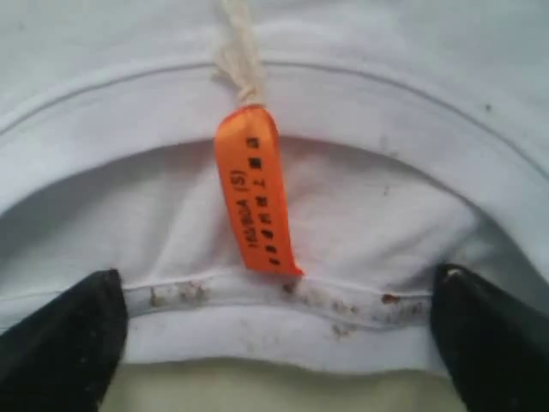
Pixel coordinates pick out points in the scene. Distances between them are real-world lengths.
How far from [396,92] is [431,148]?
0.016m

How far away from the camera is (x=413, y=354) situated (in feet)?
0.389

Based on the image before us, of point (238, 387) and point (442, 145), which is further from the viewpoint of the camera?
point (238, 387)

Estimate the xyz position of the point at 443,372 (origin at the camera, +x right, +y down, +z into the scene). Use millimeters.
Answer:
(48, 53, 121)

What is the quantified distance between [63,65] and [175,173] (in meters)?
0.034

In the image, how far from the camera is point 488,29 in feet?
0.307

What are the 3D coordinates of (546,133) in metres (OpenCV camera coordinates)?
(0.064, -0.012, 0.099)

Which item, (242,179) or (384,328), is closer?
(242,179)

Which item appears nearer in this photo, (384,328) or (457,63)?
(457,63)

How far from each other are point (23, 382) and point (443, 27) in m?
0.108

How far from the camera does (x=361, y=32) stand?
93 millimetres

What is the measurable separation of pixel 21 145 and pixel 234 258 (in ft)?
0.182

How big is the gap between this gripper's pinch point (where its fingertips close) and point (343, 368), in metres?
0.027

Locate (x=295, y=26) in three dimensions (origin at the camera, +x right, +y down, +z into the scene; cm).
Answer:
(0.5, -3.5, 9.3)

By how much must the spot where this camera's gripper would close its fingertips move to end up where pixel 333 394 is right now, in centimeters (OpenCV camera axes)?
(1.6, 2.8, 0.4)

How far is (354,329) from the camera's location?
117 mm

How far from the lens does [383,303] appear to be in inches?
4.40

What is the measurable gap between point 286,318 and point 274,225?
3.4 centimetres

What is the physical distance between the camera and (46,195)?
0.329ft

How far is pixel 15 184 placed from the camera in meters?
0.097

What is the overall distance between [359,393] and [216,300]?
53mm

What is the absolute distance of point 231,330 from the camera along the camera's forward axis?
0.111 m

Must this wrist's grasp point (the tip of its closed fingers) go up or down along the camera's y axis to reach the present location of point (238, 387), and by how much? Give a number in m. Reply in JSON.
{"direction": "down", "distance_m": 0.025}

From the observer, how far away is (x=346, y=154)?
102mm

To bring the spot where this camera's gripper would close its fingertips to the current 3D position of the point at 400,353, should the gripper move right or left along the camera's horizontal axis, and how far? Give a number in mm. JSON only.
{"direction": "right", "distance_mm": 34}
